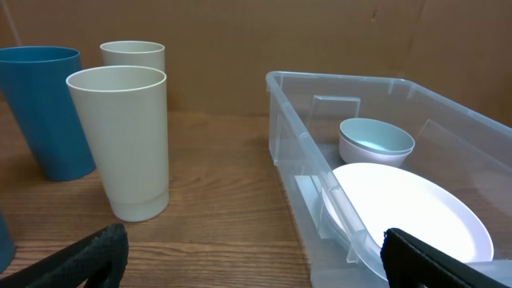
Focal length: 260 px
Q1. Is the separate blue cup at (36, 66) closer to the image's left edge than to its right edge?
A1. yes

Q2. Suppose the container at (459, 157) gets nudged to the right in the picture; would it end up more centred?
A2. no

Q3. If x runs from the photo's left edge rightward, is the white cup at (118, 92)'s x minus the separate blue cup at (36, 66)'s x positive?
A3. yes

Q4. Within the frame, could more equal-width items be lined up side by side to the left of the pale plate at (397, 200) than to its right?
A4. yes

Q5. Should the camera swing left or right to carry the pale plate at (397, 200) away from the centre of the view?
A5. left

